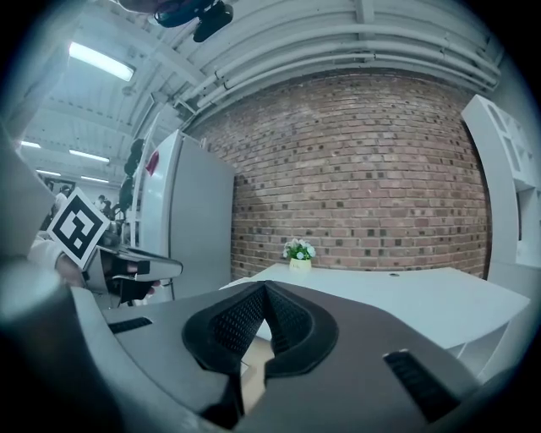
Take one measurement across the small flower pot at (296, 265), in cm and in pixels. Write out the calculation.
Actual size ~ 11.6 cm
Opposite edges: (290, 264), (311, 266)
Apparent size = sqrt((311 - 290)**2 + (266 - 264)**2) = 21 px
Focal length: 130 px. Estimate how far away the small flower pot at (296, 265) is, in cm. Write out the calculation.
Depth = focal length * actual size / apparent size = 130 * 11.6 / 21 = 71.8 cm
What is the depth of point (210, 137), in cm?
124.6
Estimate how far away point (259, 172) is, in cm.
95.0
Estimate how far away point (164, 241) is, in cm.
50.1
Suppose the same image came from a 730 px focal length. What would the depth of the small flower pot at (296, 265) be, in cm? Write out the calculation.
Depth = focal length * actual size / apparent size = 730 * 11.6 / 21 = 403.2 cm
